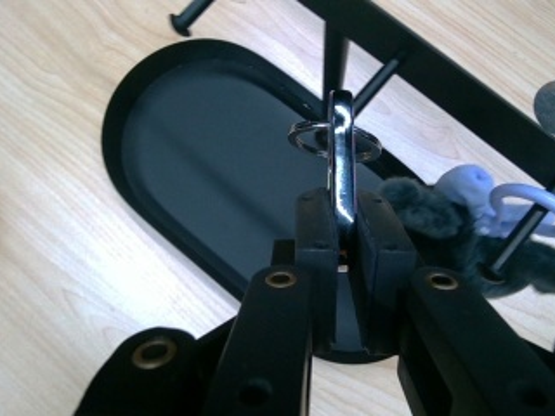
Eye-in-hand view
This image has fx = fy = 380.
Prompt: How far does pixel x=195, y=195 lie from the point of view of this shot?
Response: The camera is 31.4cm from pixel x=195, y=195.

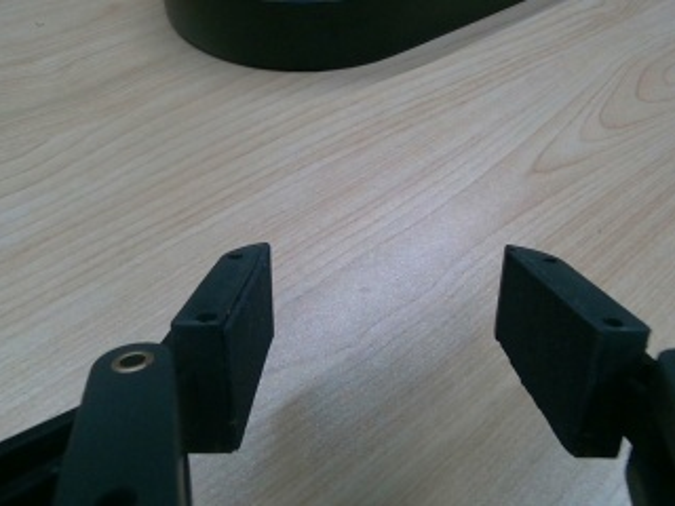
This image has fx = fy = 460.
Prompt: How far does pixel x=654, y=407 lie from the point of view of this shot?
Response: The camera is 6.3cm from pixel x=654, y=407.

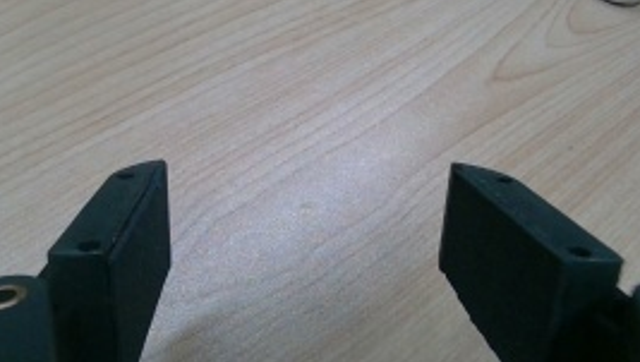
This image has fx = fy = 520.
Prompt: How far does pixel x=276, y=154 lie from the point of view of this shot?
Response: The camera is 14.8cm from pixel x=276, y=154.

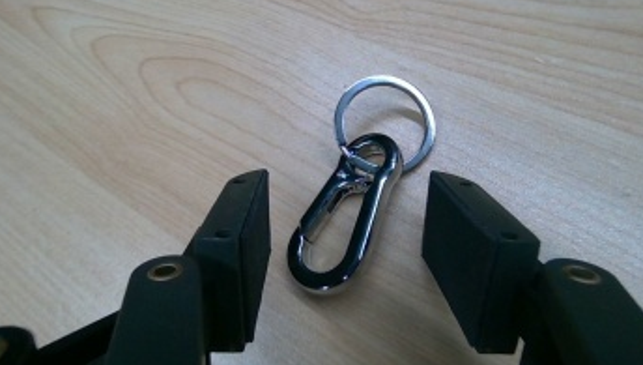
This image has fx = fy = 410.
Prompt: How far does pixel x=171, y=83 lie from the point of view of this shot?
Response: The camera is 15.1cm from pixel x=171, y=83.

